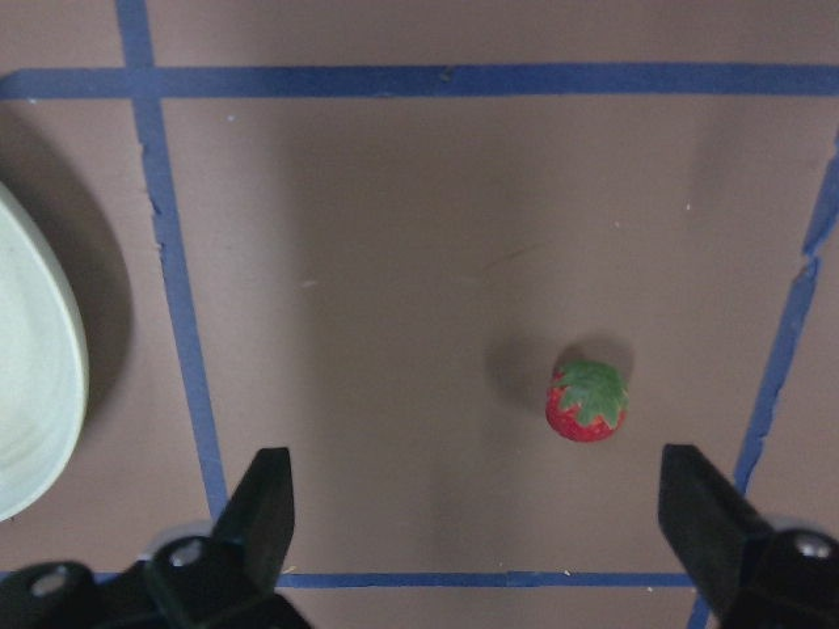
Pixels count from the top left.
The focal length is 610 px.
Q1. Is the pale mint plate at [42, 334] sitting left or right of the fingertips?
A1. Left

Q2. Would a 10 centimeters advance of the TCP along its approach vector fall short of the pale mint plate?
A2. No

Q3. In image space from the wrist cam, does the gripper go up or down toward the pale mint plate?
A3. Up

